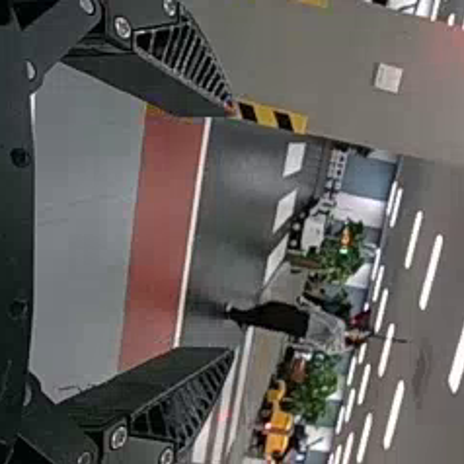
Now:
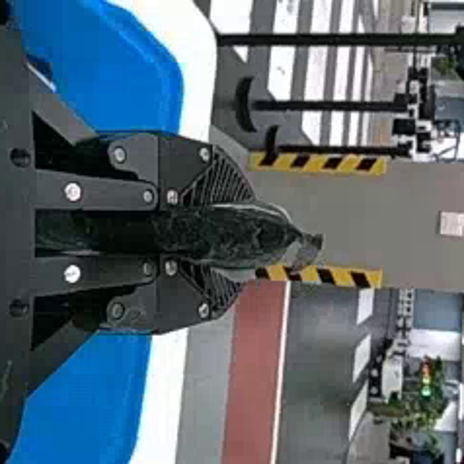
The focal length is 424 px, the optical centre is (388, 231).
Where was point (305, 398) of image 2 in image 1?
[220, 242]
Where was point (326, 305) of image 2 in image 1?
[251, 153]
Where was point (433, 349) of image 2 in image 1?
[357, 214]
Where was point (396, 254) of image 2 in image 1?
[325, 101]
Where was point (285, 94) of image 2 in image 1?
out of view
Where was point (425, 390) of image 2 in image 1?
[343, 249]
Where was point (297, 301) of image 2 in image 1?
[217, 140]
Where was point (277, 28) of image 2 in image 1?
out of view
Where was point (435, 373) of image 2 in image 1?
[355, 235]
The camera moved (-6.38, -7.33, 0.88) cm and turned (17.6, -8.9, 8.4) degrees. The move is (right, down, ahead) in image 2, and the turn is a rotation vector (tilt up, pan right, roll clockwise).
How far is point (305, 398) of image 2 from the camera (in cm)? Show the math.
Same point in image 1: (220, 242)
Lens distortion: small
With the camera's turn undone = (220, 242) rotated by (-17.6, 8.9, -8.4) degrees = (297, 394)
Disparity in x = 297 − 305 = -8 px, too small to triangulate
Estimated depth ≈ 359.4 cm
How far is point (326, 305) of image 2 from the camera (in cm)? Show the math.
Same point in image 1: (251, 153)
Lens distortion: small
With the camera's turn undone = (251, 153) rotated by (-17.6, 8.9, -8.4) degrees = (321, 300)
Disparity in x = 321 − 326 = -5 px, too small to triangulate
Estimated depth ≈ 410.1 cm
